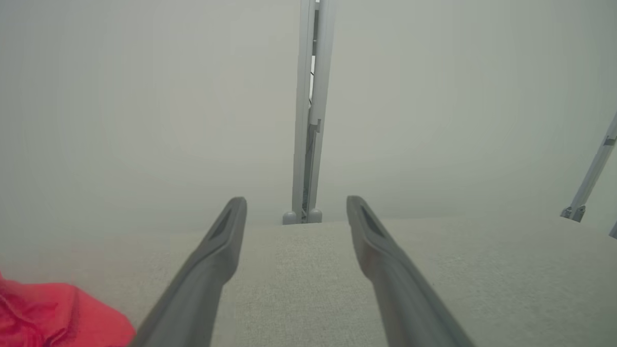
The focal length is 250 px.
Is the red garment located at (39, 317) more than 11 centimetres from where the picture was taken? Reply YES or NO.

YES

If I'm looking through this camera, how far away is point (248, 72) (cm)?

about 57.5 centimetres

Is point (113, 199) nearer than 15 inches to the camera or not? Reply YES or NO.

NO

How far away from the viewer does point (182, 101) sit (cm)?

about 57.0 centimetres

